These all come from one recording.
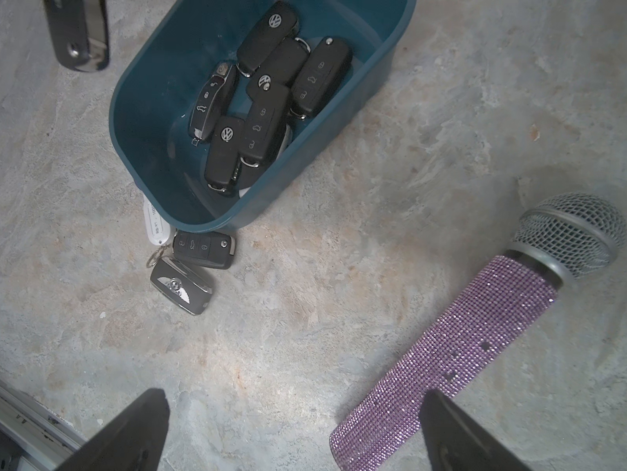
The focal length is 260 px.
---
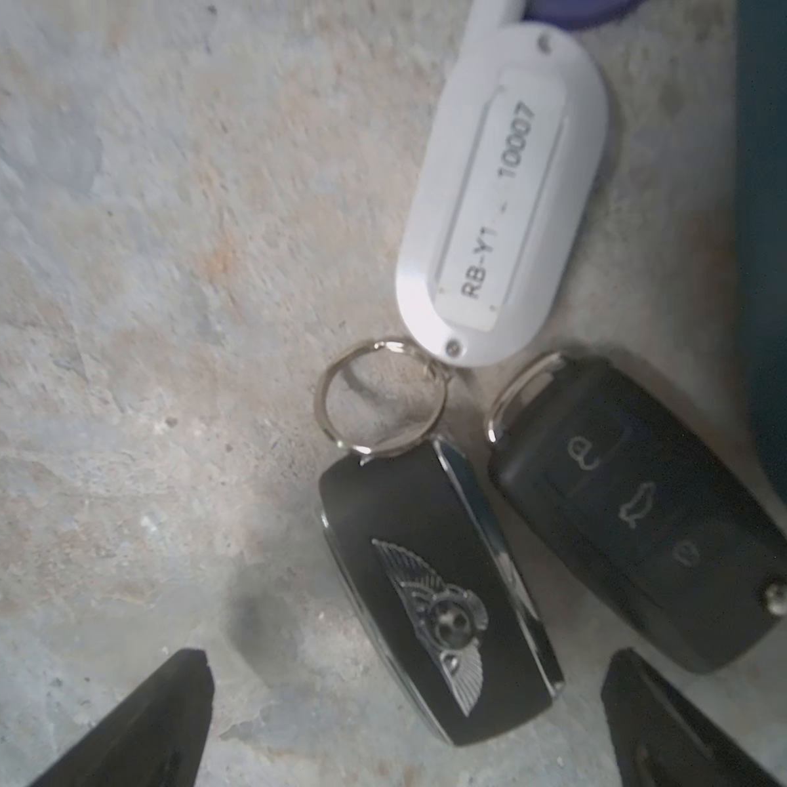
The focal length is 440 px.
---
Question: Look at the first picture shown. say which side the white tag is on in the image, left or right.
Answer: Left.

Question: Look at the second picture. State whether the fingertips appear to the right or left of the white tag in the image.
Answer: Left.

